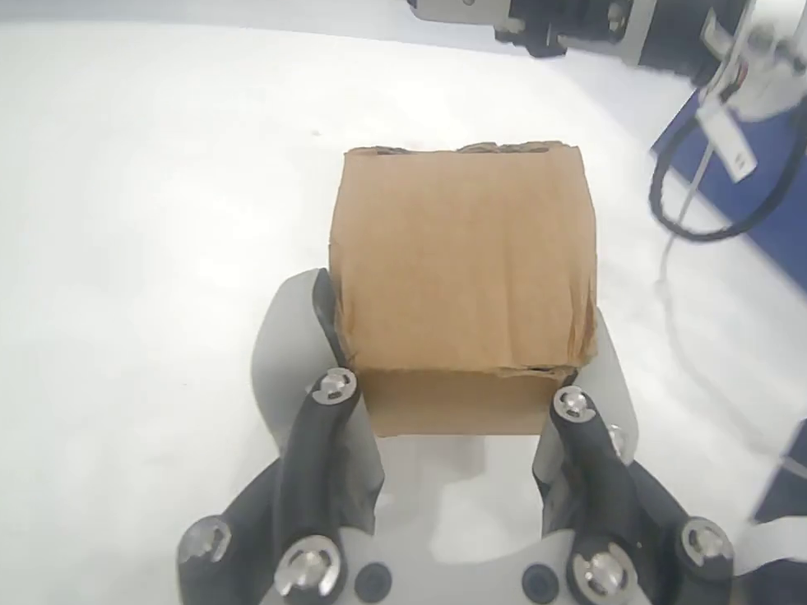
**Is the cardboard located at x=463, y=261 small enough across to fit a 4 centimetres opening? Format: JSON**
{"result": false}

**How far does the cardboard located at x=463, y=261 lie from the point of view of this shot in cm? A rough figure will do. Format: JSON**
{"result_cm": 11}

